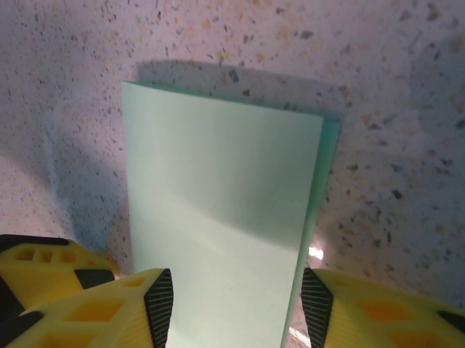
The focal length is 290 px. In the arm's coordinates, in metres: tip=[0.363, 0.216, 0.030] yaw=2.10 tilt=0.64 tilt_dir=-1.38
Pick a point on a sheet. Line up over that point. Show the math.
Sheet: at (218, 196)
Going straight down, the gripper lands at: (269, 254)
Error right in the image ≈ -0.025 m
Error up in the image ≈ 0.019 m
Image right, in the arm's axes = (cos(yaw), sin(yaw)) = (cos(2.10), sin(2.10)) = (-0.505, 0.863)
Image up, in the arm's axes = (-sin(yaw), cos(yaw)) = (-0.863, -0.505)
Move = error right * image right + error up * image up = -0.025 * (-0.505, 0.863) + 0.019 * (-0.863, -0.505) = (-0.004, -0.031) m
Goal = tip + move = (0.363, 0.216) + (-0.004, -0.031) = (0.359, 0.185) m
Distance to move = sqrt((-0.004)^2 + (-0.031)^2) = 0.031 m
Lined up to begin with (within 0.02 m)? 0.031 >= 0.02, so no
